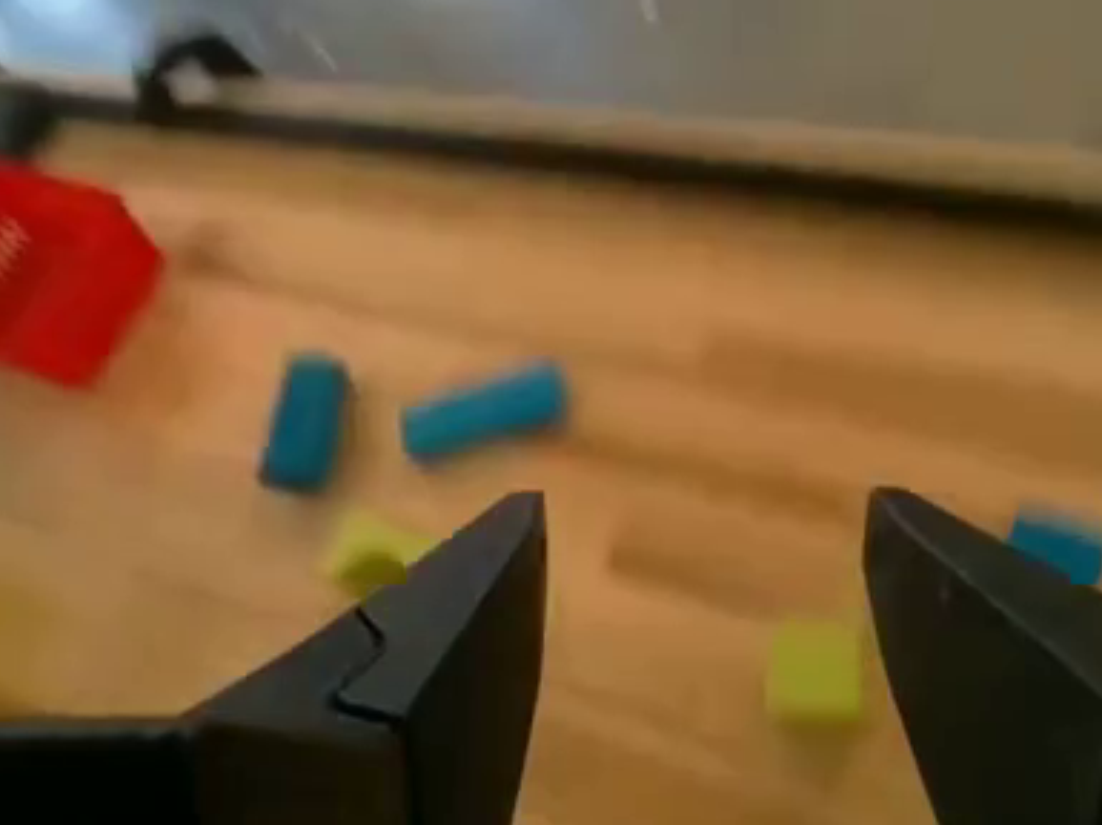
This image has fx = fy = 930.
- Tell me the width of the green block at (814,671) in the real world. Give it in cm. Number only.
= 3.2
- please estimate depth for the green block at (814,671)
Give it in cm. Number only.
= 32.7
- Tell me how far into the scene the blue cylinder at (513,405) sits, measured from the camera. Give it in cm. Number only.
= 41.1
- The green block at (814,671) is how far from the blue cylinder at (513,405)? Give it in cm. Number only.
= 17.0
